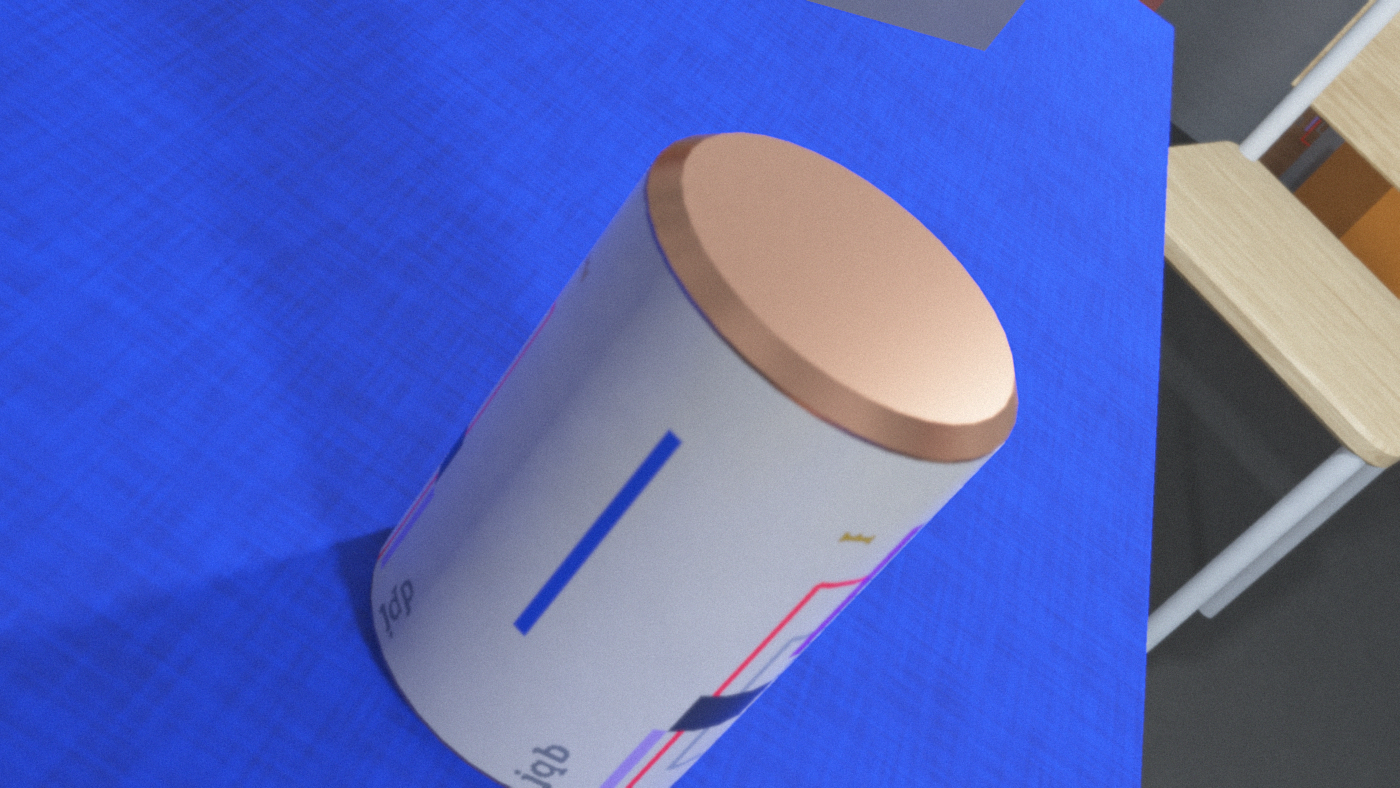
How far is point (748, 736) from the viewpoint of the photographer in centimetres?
36.1

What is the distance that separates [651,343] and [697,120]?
291 millimetres

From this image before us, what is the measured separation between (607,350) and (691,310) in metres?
0.019

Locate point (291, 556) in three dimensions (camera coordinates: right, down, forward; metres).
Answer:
(-0.077, 0.031, 0.325)

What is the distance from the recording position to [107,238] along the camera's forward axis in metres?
0.357

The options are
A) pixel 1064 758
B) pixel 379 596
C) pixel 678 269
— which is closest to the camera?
pixel 678 269

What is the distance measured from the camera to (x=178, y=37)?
420mm

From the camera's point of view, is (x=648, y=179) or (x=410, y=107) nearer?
(x=648, y=179)

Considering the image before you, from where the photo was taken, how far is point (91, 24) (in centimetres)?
40.4

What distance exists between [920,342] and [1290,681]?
2.158 meters

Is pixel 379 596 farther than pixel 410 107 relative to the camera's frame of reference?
No

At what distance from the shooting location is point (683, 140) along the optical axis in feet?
0.945

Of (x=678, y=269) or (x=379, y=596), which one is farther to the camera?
(x=379, y=596)

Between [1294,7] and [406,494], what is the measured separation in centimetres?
346.1

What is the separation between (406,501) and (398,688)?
52mm

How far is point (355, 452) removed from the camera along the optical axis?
35.4 centimetres

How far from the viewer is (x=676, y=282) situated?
26.0 centimetres

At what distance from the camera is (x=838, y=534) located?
0.272 meters

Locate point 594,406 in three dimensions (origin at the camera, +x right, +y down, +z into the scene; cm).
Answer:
(-1.7, 0.2, 27.3)

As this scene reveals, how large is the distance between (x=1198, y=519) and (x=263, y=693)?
2287 millimetres

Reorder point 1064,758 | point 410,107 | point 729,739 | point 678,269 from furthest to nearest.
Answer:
point 410,107 → point 1064,758 → point 729,739 → point 678,269

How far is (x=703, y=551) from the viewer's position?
0.894 feet

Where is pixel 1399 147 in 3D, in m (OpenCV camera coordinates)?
(0.826, -0.291, 2.036)
